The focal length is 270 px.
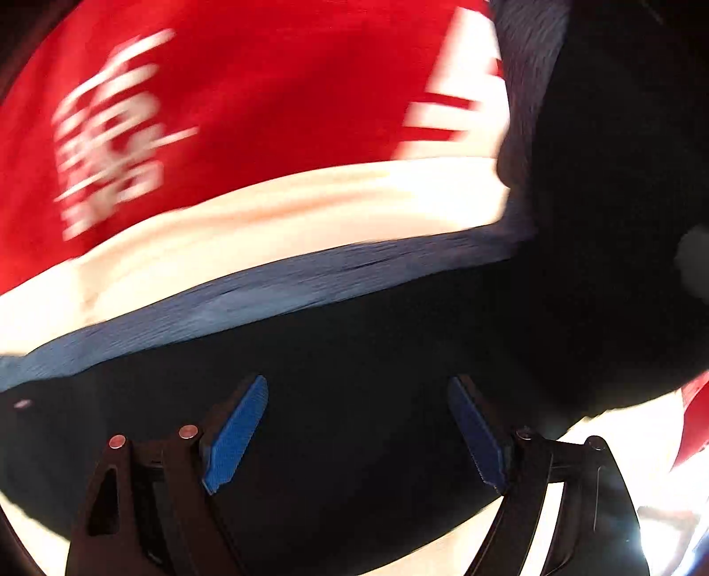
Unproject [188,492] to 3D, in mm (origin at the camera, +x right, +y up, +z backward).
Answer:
(-40, -46, -44)

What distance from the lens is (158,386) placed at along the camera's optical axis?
136 mm

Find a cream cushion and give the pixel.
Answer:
[309,212]

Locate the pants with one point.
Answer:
[354,346]

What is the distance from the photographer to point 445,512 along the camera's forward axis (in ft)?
0.347

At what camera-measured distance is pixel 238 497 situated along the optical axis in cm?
10.6

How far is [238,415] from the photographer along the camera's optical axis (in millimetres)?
89

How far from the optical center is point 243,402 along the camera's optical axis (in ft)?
0.315

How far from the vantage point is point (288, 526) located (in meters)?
0.101

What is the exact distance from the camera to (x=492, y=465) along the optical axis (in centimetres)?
6.5

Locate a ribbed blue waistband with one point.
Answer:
[248, 297]

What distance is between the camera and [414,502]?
110mm
